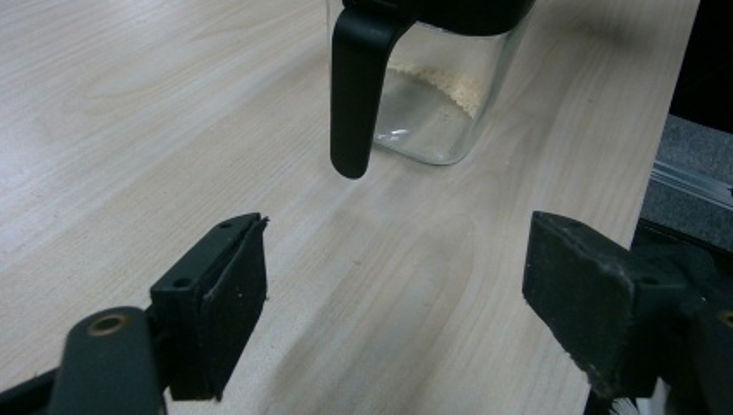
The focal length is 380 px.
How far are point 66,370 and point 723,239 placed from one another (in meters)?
1.233

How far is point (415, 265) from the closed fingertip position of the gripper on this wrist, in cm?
3.7

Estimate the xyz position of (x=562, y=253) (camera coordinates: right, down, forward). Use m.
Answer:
(0.043, 0.010, 0.082)

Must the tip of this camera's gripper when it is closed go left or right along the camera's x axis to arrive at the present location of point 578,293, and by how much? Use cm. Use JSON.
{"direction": "right", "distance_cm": 3.5}

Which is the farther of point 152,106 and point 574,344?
point 152,106

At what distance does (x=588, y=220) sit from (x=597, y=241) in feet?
0.314

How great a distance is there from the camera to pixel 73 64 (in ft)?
0.686

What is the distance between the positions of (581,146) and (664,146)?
1.160 meters

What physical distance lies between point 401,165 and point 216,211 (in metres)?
0.084

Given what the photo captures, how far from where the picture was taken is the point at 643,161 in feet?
0.612

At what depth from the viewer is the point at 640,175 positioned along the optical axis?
0.592 ft

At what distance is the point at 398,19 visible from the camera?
11.0cm

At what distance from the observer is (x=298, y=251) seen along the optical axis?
0.147m

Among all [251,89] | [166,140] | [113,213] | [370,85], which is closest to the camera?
[370,85]

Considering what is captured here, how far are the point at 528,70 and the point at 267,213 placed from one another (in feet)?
0.587

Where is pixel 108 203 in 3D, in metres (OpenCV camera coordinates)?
(-0.108, -0.002, 0.156)

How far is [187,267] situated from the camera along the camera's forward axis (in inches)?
2.75

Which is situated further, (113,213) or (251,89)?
(251,89)

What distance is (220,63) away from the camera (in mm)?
217

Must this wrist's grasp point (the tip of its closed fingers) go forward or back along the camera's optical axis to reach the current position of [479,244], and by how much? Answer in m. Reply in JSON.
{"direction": "forward", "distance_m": 0.040}

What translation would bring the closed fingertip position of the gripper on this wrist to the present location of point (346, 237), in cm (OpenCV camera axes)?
(-1.8, 0.5, 3.9)

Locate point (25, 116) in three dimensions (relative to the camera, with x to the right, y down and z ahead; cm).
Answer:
(-16.8, -4.5, 18.3)

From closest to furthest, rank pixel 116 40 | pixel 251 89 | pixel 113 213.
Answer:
pixel 113 213
pixel 251 89
pixel 116 40

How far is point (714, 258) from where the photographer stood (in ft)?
0.890

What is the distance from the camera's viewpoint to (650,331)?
65 mm

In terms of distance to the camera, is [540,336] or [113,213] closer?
[540,336]

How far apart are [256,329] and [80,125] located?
141 mm
